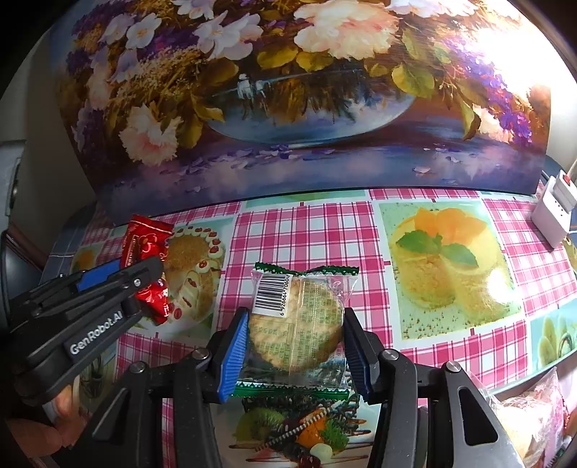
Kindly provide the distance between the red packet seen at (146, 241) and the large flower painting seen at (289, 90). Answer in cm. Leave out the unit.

16.0

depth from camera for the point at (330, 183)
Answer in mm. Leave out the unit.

192

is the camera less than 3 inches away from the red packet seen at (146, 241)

No

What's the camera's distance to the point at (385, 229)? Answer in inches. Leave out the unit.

6.5

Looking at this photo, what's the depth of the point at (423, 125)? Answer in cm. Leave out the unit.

13.6

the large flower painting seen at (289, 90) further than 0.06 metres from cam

Yes

